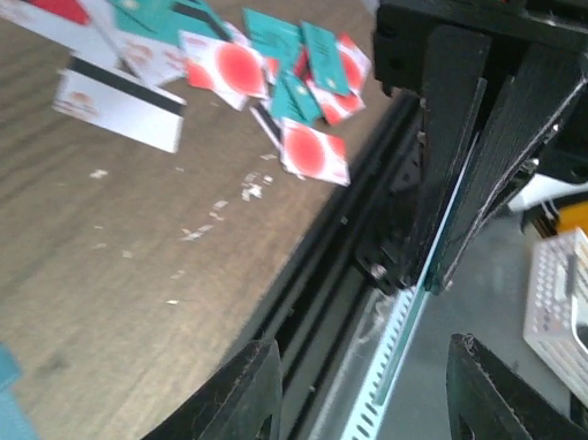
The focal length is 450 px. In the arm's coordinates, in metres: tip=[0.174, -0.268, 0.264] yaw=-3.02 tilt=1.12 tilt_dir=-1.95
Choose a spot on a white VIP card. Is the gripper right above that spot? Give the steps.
White VIP card: at (105, 98)
Where the gripper would land: (55, 407)
Offset right in the image ≈ -0.025 m (as if seen from straight overhead; perspective puts the point's pixel right of the landing spot)
Offset up in the image ≈ 0.211 m
Image right, in the arm's axes = (cos(yaw), sin(yaw)) = (cos(-3.02), sin(-3.02)) = (-0.993, -0.121)
Image up, in the arm's axes = (-sin(yaw), cos(yaw)) = (0.121, -0.993)
Move = offset right * image right + offset up * image up = -0.025 * (-0.993, -0.121) + 0.211 * (0.121, -0.993) = (0.050, -0.206) m
New position = tip + move = (0.174, -0.268) + (0.050, -0.206) = (0.224, -0.474) m
Distance to move = sqrt(0.050^2 + (-0.206)^2) = 0.212 m
Lined up (within 0.02 m)? 0.212 >= 0.02, so no
